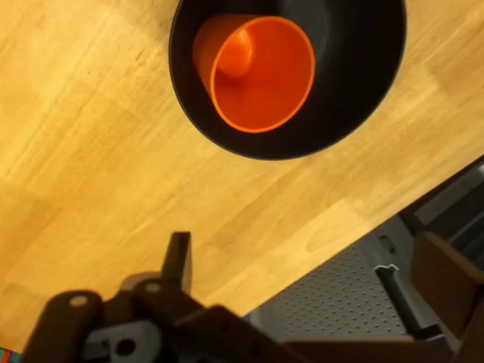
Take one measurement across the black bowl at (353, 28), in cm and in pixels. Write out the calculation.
Real span ≈ 16.4 cm
Opposite edges: (172, 79), (393, 79)
Span in pixels = 393 - 172 = 221 px
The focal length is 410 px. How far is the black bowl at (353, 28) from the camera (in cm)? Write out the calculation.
Distance from the camera = focal length · real span / span in pixels = 410 · 16.4 / 221 = 30.4 cm
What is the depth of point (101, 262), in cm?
52.3
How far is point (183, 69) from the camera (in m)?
0.313
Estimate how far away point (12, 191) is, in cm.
43.8
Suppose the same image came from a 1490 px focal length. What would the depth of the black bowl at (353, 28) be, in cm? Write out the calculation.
Distance from the camera = focal length · real span / span in pixels = 1490 · 16.4 / 221 = 110.6 cm
